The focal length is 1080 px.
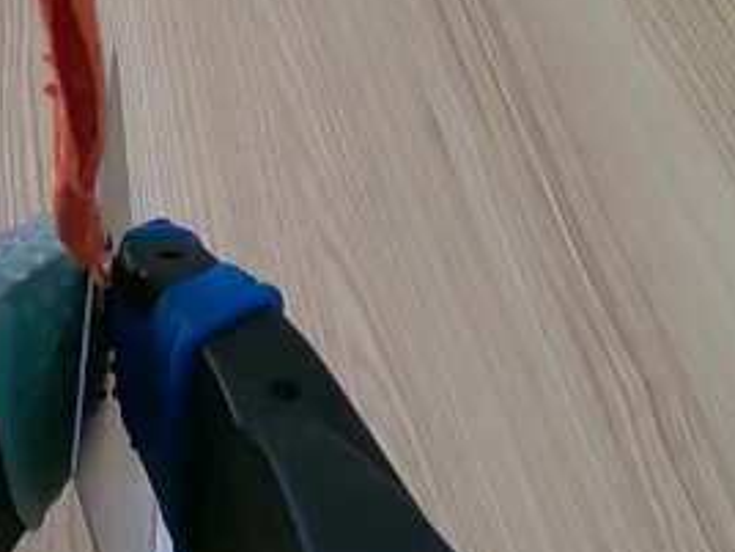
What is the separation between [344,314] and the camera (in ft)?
1.443

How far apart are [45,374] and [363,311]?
33.5cm

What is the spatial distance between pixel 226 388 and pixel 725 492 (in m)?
0.353

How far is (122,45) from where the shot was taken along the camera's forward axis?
51.4cm

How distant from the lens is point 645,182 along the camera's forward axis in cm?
47.9

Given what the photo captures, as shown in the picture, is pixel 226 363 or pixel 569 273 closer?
pixel 226 363

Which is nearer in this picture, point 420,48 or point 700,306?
point 700,306

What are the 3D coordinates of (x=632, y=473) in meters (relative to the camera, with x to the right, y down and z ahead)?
(0.095, 0.071, 0.410)

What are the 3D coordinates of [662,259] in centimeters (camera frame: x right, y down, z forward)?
(11.8, -0.7, 45.9)

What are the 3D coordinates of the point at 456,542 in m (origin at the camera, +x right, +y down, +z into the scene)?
(0.030, 0.094, 0.394)

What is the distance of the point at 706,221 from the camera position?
470 millimetres

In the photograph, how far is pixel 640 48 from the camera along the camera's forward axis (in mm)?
520

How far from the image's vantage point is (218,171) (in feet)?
1.559

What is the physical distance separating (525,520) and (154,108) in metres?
0.245

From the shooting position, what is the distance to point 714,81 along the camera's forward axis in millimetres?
511

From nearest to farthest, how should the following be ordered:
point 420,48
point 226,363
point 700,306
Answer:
point 226,363, point 700,306, point 420,48

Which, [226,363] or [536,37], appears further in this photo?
[536,37]

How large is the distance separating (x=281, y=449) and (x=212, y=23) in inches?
18.35

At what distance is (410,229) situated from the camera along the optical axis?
0.463 metres

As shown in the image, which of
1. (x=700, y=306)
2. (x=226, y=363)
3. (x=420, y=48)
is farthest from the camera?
(x=420, y=48)

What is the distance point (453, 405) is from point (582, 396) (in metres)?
0.049

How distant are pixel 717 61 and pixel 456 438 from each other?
8.99 inches

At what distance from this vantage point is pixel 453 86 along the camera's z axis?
50.5 cm
